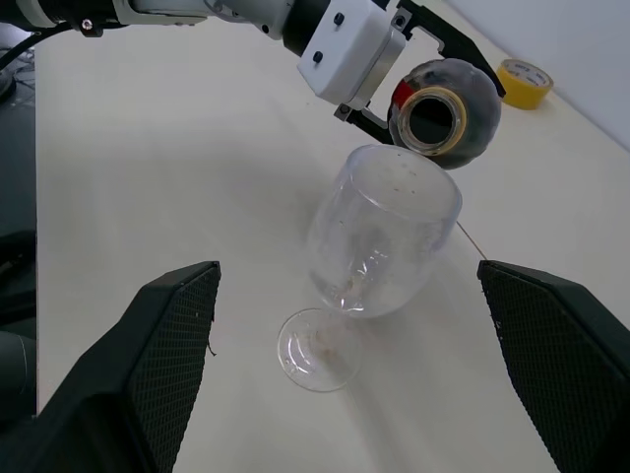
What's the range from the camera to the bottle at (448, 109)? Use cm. 19.4 centimetres
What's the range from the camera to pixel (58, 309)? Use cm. 28.8 centimetres
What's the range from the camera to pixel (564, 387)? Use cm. 6.9 centimetres
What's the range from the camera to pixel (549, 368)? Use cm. 7.3 centimetres
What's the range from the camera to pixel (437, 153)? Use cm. 20.3 centimetres
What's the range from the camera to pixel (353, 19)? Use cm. 19.2 centimetres
